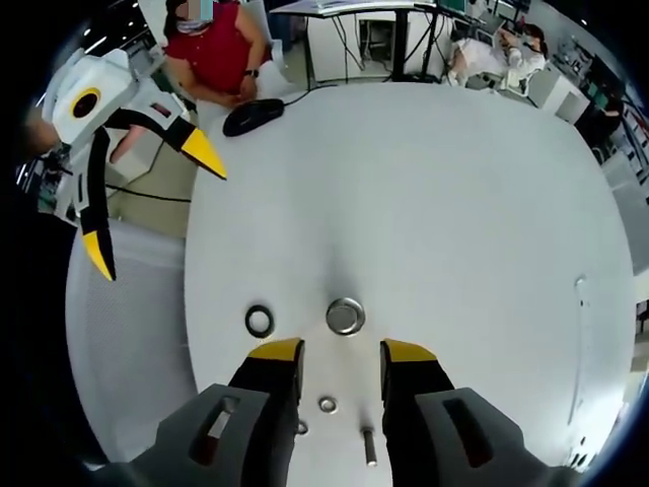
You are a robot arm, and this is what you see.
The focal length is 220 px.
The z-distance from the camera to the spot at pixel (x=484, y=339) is 18 cm.
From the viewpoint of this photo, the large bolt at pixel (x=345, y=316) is 14 cm away.
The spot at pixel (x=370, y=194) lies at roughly 24 cm from the camera.
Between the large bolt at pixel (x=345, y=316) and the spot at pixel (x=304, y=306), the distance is 8 cm.
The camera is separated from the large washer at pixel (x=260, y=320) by 21 cm.
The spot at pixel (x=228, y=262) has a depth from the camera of 24 cm.
